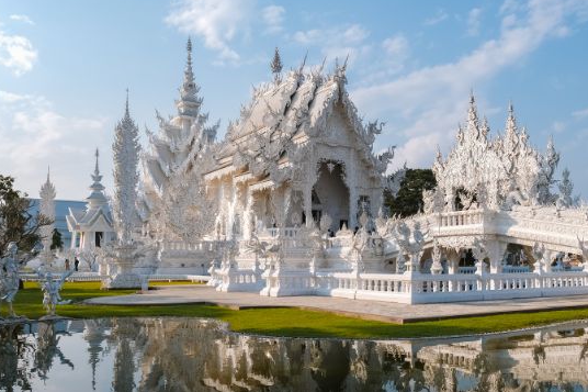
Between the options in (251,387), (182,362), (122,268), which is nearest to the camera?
(251,387)

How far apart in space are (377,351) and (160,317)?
573 cm

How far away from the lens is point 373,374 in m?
6.06

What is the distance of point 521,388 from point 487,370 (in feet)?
2.40

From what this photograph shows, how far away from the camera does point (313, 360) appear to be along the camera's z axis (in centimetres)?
685

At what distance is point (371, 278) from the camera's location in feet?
47.5

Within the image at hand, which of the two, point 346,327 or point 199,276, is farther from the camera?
point 199,276

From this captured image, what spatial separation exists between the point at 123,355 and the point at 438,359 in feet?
13.0

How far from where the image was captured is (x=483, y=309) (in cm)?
1141

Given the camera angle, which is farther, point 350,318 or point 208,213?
point 208,213

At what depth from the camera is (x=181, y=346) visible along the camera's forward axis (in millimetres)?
8039

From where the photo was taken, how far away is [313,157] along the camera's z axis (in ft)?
90.0

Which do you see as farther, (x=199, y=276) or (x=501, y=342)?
(x=199, y=276)

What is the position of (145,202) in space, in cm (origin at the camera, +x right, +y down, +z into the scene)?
(-921, 41, 3650)

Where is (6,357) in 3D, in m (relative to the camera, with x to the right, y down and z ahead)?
(-3.56, 2.00, 7.37)

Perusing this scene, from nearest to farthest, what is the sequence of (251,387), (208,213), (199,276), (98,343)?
(251,387) < (98,343) < (199,276) < (208,213)

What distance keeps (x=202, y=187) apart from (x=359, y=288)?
66.6 ft

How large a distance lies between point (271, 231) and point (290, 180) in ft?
9.76

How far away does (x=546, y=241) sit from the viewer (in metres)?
19.4

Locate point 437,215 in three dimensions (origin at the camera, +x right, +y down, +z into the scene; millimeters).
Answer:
(5636, 777, 22485)

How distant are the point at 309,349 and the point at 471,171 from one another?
33.0m

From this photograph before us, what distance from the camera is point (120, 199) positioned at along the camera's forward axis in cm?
2496

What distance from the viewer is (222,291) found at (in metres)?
18.2
